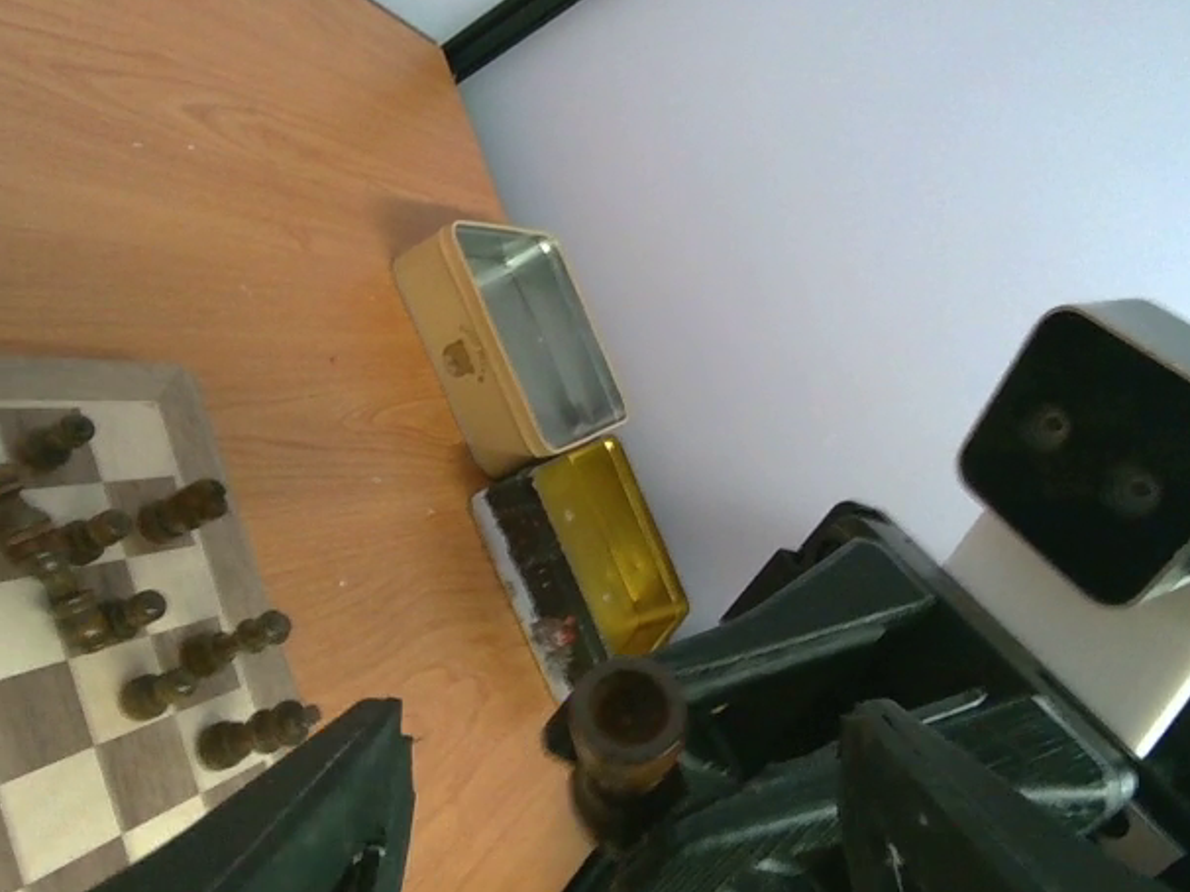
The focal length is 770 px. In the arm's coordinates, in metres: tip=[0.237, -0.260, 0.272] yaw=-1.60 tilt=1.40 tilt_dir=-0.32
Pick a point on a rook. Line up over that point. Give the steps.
Rook: at (627, 718)
Where the gripper would land: (627, 749)
Offset right in the picture ≈ -0.007 m
Offset up in the picture ≈ 0.000 m
Picture right, in the arm's axes = (cos(yaw), sin(yaw)) = (cos(-1.60), sin(-1.60)) = (-0.029, -1.000)
Picture up, in the arm's axes = (-sin(yaw), cos(yaw)) = (1.000, -0.029)
Move = offset right × picture right + offset up × picture up = -0.007 × (-0.029, -1.000) + 0.000 × (1.000, -0.029) = (0.000, 0.007) m
New position = tip + move = (0.237, -0.260) + (0.000, 0.007) = (0.237, -0.253) m
Distance to move = √(0.000² + 0.007²) = 0.007 m
Lined up already (within 0.02 m)? 0.007 < 0.02, so yes
